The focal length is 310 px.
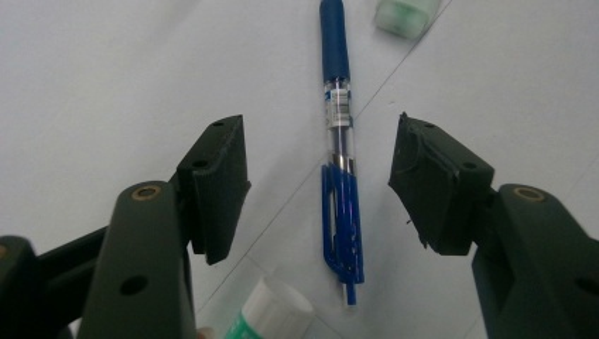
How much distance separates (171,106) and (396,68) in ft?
0.350

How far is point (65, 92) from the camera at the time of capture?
0.483 ft

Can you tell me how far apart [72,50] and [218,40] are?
0.239 ft

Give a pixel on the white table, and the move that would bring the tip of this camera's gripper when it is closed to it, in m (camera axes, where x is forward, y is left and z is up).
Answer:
[106,85], offset (0.039, 0.098, 0.036)

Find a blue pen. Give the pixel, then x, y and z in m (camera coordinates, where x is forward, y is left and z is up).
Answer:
[341, 175], at (0.130, -0.018, -0.003)

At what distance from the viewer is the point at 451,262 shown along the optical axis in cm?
12.9

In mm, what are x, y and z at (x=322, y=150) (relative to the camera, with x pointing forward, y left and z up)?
(139, -11, 9)

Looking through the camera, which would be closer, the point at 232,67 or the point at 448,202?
the point at 448,202

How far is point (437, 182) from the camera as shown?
0.086 metres

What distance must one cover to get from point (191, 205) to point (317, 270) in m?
0.071

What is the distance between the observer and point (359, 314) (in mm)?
128

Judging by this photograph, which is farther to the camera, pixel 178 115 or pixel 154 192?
pixel 178 115

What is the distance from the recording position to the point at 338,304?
129 millimetres

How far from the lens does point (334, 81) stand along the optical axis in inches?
5.23

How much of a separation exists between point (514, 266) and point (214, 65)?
138mm

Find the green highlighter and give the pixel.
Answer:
[406, 14]

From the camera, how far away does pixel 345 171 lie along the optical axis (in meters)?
0.130

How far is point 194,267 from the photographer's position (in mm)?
133

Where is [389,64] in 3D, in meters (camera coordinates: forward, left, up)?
(0.143, -0.042, 0.049)

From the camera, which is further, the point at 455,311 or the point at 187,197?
the point at 455,311
